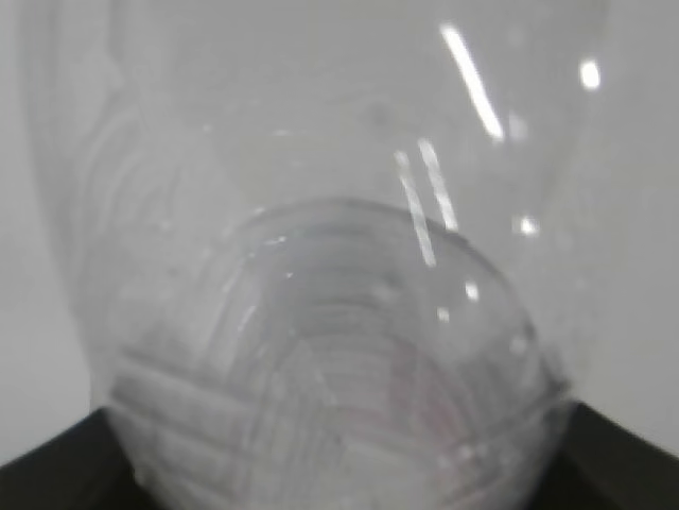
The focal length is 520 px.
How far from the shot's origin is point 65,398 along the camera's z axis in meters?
0.378

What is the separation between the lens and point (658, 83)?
341mm

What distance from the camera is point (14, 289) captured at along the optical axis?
0.355 m

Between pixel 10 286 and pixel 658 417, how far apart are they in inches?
17.11

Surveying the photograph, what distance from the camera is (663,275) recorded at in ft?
1.088

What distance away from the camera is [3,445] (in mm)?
316

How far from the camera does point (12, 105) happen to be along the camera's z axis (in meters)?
0.372

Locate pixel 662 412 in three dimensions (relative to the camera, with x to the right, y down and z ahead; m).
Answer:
(0.207, 0.114, 0.338)

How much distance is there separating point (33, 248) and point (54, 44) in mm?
144

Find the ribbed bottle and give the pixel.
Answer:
[340, 320]

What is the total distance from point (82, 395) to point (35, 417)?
50 mm

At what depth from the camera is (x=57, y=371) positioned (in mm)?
376

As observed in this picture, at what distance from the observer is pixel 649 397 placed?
1.114ft

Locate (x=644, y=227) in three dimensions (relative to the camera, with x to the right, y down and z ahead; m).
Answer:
(0.194, -0.005, 0.337)
